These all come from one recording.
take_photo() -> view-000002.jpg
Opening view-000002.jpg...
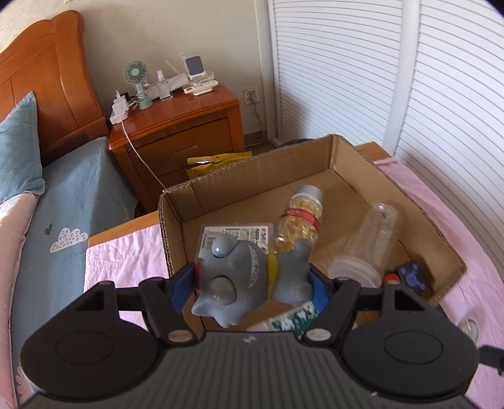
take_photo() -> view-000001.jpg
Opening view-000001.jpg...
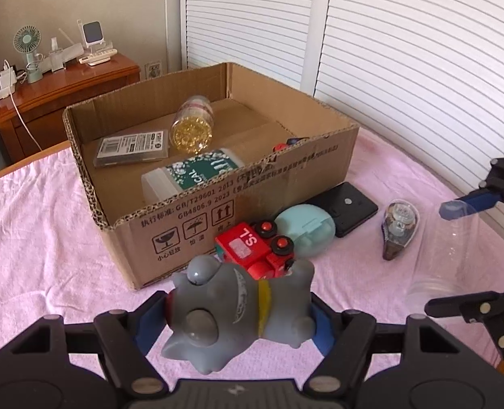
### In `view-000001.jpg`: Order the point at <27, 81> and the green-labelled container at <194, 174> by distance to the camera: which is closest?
green-labelled container at <194, 174>

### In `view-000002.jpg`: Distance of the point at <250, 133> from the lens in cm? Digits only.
132.3

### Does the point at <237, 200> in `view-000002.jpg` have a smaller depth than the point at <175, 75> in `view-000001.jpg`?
yes

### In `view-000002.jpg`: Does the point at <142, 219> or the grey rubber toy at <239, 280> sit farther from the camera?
point at <142, 219>

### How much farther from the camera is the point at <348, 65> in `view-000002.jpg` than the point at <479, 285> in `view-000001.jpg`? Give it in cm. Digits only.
36.3

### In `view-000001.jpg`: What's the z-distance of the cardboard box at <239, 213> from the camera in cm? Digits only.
24.2

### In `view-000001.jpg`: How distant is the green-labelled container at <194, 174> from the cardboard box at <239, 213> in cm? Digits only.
4.9

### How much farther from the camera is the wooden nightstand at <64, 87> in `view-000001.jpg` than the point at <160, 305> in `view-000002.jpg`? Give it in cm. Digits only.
62.4

